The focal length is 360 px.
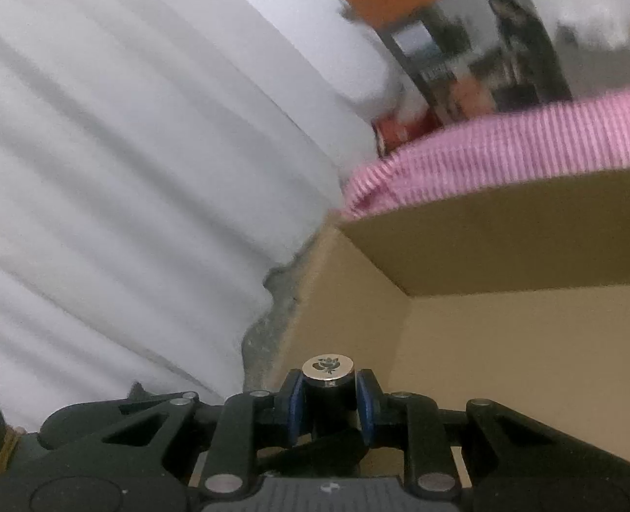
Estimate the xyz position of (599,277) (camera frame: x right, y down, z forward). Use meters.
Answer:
(0.196, 0.010, 0.196)

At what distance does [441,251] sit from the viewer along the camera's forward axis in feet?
0.824

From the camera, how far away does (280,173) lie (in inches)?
52.19

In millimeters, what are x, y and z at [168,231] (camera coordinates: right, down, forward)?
(-478, -87, 1128)

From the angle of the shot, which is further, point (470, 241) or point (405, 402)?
point (470, 241)

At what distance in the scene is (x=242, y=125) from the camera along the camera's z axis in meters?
1.229

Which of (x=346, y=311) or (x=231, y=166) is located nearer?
(x=346, y=311)

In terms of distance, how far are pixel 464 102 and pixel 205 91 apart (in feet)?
2.802

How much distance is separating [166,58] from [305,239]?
2.871ft

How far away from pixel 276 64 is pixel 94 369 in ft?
3.905

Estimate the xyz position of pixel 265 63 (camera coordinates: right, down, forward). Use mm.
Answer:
(-185, -714, 1203)

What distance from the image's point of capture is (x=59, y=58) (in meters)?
0.824

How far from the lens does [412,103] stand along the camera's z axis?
1252 mm

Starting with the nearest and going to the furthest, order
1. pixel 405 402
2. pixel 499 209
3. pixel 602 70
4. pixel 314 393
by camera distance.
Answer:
pixel 405 402 → pixel 314 393 → pixel 499 209 → pixel 602 70

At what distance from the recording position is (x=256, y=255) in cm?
136.4

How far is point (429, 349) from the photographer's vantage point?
0.930 ft

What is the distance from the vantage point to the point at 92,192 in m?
0.956

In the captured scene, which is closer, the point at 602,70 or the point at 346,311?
the point at 346,311

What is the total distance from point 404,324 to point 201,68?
1213 millimetres

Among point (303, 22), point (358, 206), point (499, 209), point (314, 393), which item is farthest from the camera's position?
point (303, 22)

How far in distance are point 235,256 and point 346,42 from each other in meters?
0.990

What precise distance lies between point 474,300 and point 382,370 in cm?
9.7

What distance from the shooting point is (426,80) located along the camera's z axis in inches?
36.77
